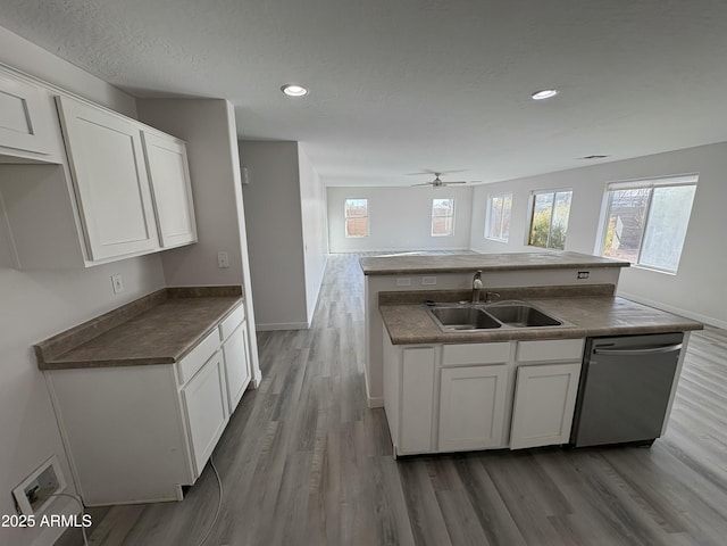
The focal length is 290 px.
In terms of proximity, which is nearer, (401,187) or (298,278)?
(298,278)

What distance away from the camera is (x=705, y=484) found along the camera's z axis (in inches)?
67.6

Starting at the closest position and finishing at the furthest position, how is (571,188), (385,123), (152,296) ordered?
(152,296) → (385,123) → (571,188)

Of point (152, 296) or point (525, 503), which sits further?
point (152, 296)

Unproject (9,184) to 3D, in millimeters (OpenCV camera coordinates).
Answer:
(-1559, -388, 1292)

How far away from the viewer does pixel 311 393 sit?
8.66ft

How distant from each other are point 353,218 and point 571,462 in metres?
8.88

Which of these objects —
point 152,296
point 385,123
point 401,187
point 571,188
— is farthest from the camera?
point 401,187

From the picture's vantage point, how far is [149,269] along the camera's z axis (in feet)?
7.30

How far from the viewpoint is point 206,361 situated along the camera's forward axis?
5.96 ft

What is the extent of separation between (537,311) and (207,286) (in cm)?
256

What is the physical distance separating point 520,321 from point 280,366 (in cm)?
233

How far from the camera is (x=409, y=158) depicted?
4.58 m

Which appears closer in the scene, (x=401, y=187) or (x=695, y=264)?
(x=695, y=264)

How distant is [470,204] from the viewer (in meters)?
10.4

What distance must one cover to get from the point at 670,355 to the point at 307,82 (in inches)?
110

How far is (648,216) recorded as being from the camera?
4637 millimetres

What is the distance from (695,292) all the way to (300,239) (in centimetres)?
538

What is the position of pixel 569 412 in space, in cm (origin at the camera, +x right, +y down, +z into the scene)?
(131, 89, 187)

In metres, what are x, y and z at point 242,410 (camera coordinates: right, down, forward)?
(-1.00, 1.13, 2.43)

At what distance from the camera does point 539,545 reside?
1415 mm

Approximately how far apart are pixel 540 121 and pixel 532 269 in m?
1.43

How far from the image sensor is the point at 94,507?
1609mm
